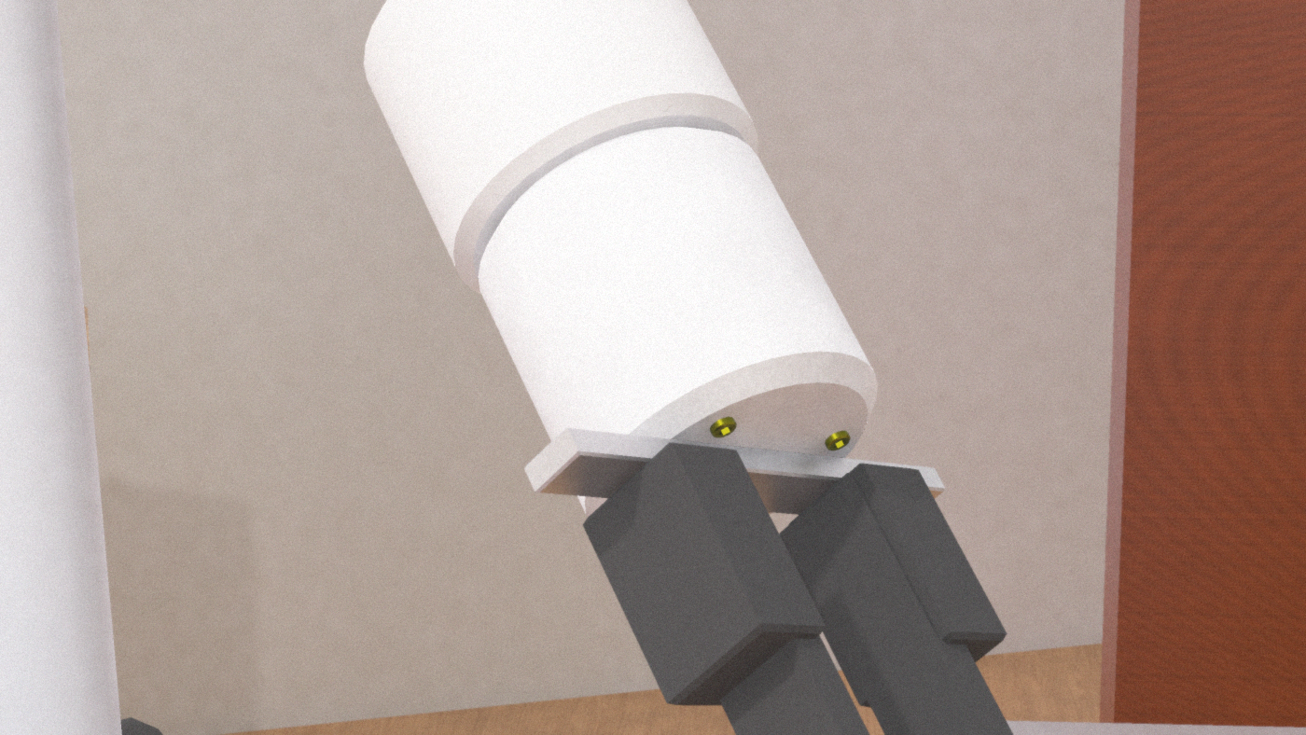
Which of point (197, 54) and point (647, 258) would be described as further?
point (197, 54)

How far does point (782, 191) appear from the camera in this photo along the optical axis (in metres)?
3.50

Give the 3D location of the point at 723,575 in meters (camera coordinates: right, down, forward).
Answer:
(0.012, 0.036, 0.525)

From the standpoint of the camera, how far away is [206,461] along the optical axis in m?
3.34

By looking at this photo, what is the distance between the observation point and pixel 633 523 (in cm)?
54.1

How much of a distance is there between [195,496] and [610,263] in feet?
9.28

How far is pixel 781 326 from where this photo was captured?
55.5 cm

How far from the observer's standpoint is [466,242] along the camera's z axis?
590 millimetres

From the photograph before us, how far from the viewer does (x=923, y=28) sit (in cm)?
351.4

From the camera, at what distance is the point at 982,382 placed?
363.1 cm

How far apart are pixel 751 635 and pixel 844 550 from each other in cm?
6.1

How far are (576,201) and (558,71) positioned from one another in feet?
0.09

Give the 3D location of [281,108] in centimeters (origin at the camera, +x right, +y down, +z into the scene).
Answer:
(-40.5, -28.2, 328.7)

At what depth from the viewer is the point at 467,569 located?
3464mm

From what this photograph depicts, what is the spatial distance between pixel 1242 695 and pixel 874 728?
736mm

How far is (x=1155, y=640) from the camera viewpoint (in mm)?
2761

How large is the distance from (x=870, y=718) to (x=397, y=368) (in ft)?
2.22

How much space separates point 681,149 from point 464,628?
2.93 m

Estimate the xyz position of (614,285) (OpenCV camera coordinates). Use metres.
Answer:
(-0.007, -0.015, 0.560)
